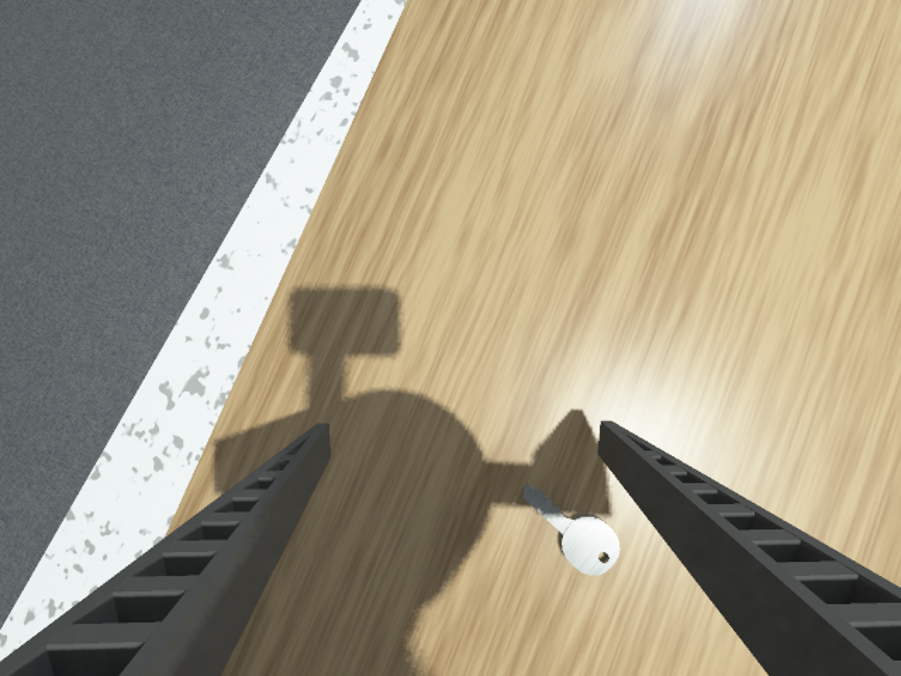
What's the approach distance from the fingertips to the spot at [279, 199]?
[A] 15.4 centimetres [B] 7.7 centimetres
B
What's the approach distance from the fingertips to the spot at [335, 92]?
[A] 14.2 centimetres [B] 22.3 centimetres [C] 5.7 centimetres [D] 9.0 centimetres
D
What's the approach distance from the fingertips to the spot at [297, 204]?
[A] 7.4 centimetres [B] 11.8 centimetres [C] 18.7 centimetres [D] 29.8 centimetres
A
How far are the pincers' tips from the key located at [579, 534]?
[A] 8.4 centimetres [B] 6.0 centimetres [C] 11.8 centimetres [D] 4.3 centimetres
B
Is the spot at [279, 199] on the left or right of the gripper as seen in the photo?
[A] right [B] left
B
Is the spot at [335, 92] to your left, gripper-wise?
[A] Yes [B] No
A
